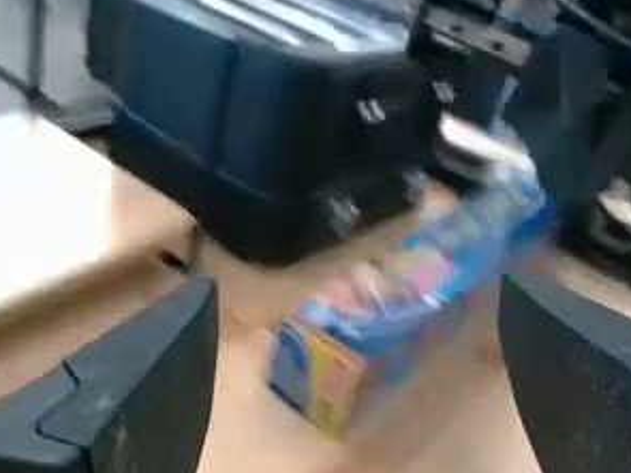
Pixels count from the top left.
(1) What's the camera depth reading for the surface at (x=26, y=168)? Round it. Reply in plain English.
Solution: Approximately 20 inches.
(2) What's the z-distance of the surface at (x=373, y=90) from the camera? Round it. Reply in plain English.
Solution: Approximately 20 inches.
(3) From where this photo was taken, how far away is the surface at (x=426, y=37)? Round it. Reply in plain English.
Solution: Somewhere near 13 inches.
